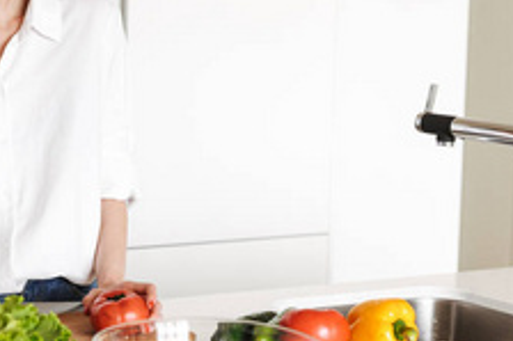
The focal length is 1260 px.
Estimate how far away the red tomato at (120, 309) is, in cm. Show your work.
Opposite edges: (89, 316), (148, 302)
True span ≈ 8.9 cm
Span in the image = √((148 - 89)² + (316 - 302)²) = 61 px
Depth = focal length · true span / span in the image = 1260 · 8.9 / 61 = 183.8 cm
